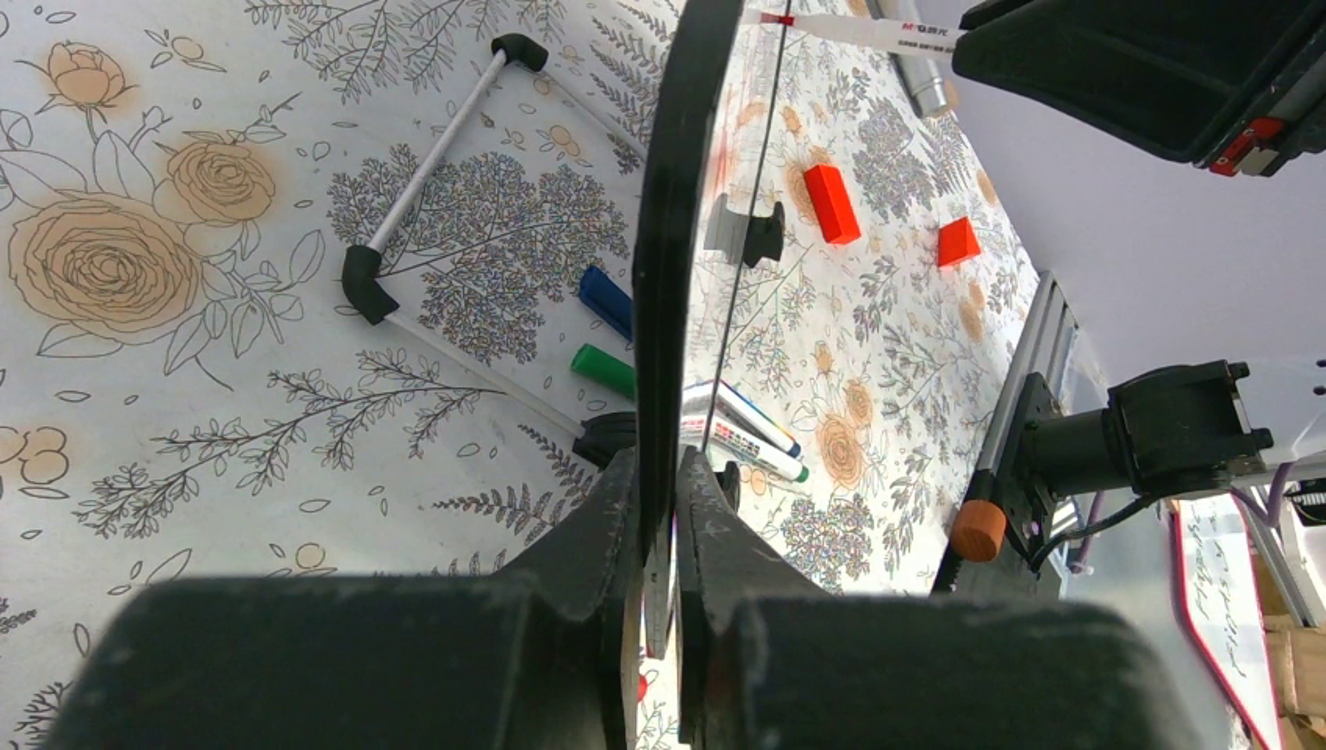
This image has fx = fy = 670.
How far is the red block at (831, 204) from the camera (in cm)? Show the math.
True size ≈ 5.2 cm
Edge pixels: (819, 166), (844, 242)
Size in the image = √((844 − 819)² + (242 − 166)²) = 80 px
Distance = focal length × true size ÷ size in the image = 670 × 5.2 ÷ 80 = 43.5 cm
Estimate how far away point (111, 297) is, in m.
0.173
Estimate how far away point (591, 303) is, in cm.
28.2
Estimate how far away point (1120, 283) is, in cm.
74.1
